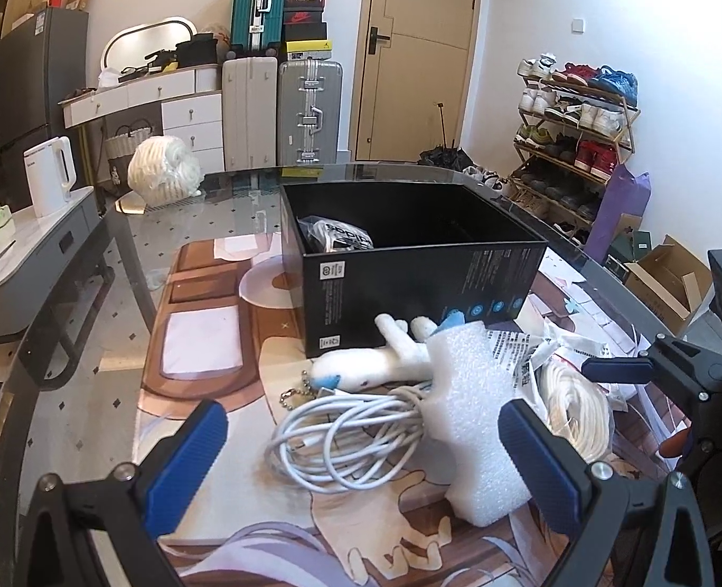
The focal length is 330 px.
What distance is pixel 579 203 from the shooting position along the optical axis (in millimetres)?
1299

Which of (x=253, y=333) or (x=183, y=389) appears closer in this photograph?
(x=183, y=389)

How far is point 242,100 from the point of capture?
4.668 ft

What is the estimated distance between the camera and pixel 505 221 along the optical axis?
0.810ft

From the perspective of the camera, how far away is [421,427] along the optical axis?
5.64 inches

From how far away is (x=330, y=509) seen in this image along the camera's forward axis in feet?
0.411

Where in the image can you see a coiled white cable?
(345, 437)

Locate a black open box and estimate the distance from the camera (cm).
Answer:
(419,279), 19.1 cm

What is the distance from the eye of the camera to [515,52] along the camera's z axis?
1.619 meters

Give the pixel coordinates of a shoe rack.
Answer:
(572, 131)

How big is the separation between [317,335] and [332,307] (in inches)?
0.85

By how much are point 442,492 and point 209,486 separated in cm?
11.5

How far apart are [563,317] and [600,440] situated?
5.98 inches

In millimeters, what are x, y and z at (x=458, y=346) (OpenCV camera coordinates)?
(42, 23, 135)

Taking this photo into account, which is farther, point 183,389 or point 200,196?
point 200,196

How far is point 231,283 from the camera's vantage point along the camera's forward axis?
257 millimetres

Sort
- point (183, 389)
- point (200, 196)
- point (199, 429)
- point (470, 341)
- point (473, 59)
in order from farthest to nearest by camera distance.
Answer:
point (473, 59)
point (200, 196)
point (183, 389)
point (470, 341)
point (199, 429)

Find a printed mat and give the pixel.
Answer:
(218, 337)

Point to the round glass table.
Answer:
[102, 326]

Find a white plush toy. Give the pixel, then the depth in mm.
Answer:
(377, 361), 165 mm

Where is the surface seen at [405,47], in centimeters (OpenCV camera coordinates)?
(31.9, -179.6, 184.9)

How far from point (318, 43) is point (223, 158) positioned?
857 millimetres

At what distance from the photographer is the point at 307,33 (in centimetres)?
137.6
